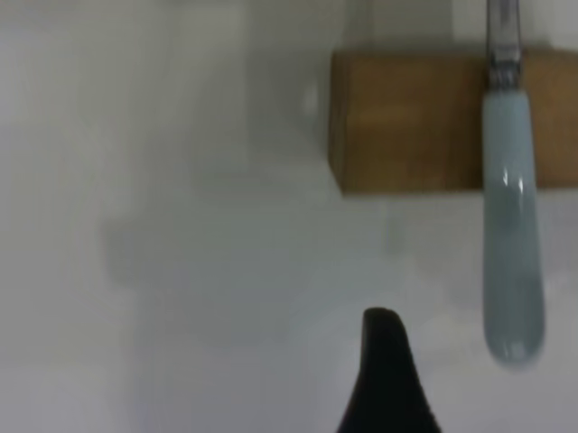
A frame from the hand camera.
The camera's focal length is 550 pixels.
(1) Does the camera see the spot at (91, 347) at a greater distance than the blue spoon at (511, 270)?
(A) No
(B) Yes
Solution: B
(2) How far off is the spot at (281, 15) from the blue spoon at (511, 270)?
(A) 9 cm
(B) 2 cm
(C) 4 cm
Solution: A
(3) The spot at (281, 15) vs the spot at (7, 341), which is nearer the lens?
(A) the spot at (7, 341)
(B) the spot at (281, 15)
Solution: B
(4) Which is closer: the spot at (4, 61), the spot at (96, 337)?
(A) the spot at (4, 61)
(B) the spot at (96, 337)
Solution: A
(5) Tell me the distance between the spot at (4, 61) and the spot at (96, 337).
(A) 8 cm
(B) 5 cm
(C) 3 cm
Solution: A
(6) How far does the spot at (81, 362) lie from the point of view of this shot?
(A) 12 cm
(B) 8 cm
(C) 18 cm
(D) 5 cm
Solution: C
